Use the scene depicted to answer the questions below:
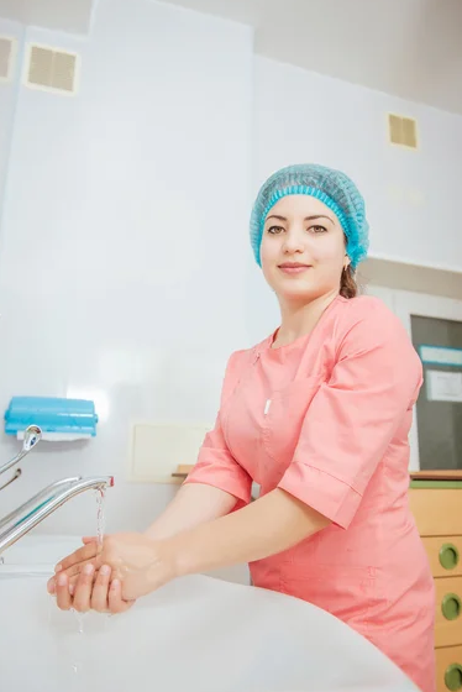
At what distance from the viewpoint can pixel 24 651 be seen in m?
0.65

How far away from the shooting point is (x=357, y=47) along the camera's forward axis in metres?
2.53

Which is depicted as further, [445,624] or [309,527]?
[445,624]

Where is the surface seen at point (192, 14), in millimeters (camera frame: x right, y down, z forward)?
(-160, -1367, 2369)

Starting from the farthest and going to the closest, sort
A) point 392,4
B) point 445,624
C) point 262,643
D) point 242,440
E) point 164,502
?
point 392,4
point 164,502
point 445,624
point 242,440
point 262,643

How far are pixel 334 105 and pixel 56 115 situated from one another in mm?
1293

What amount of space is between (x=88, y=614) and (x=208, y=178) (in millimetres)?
1832

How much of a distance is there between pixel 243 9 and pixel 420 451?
2.04 m

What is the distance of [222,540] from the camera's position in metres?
0.63

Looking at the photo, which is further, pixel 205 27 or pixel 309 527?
pixel 205 27

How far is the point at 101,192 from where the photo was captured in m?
2.08

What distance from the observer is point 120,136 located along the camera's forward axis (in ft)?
7.07

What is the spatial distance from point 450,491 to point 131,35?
205cm

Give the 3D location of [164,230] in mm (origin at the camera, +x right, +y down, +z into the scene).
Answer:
(-245, -428, 2123)

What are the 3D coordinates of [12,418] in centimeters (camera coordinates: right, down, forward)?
(-66, 22, 174)

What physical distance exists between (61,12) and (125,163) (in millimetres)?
581

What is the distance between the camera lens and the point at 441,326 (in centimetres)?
284

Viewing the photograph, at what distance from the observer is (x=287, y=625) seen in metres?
0.54

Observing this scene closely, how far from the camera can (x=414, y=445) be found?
2586mm

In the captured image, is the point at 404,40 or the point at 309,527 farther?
the point at 404,40

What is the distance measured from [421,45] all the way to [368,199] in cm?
68

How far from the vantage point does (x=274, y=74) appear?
2.60m

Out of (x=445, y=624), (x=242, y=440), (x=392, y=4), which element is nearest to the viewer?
(x=242, y=440)
